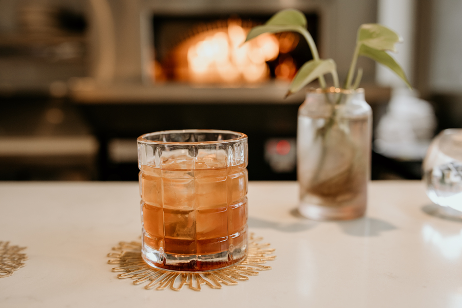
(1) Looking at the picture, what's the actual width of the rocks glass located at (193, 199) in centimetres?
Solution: 7.7 centimetres
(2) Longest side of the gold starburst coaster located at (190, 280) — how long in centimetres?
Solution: 11.4 centimetres
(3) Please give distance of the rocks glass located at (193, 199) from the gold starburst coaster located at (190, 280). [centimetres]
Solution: 5.7 centimetres
